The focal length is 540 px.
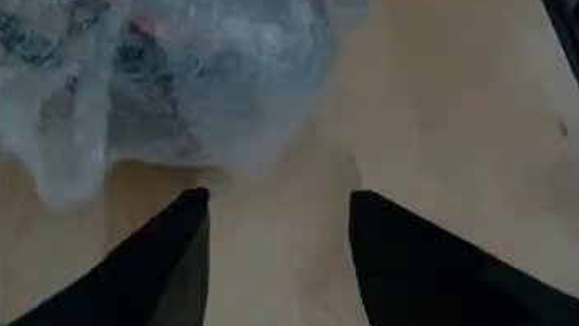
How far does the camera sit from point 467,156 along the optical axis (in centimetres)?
31.5

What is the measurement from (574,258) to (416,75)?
13.0 cm

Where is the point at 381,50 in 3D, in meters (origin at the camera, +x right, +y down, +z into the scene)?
(0.055, -0.068, 0.327)

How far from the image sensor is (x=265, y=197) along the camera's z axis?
0.271 meters

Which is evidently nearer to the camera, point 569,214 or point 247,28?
point 247,28

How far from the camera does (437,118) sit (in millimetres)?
320

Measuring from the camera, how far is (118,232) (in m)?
0.243

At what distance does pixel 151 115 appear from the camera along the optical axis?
0.545ft

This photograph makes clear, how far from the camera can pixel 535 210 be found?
31.4 cm

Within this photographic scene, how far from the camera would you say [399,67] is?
327mm

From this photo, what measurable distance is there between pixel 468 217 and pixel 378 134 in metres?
0.064

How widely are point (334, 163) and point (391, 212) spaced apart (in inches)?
7.59

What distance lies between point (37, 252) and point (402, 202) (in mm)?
182

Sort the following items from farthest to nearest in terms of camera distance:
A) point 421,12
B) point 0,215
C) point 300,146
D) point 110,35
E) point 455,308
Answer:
point 421,12, point 300,146, point 0,215, point 110,35, point 455,308

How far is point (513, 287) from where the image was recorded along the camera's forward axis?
0.071 meters

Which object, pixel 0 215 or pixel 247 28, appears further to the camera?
pixel 0 215

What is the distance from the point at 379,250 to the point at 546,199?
0.260 meters

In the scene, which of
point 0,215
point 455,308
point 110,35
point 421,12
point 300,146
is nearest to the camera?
point 455,308

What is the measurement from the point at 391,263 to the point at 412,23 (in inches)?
11.09

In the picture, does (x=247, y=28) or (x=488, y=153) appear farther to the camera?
(x=488, y=153)

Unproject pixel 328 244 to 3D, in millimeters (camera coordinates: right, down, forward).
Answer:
(18, 39, 271)

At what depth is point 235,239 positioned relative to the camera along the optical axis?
0.258 m

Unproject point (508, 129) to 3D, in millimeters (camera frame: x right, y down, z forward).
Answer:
(128, -20, 331)
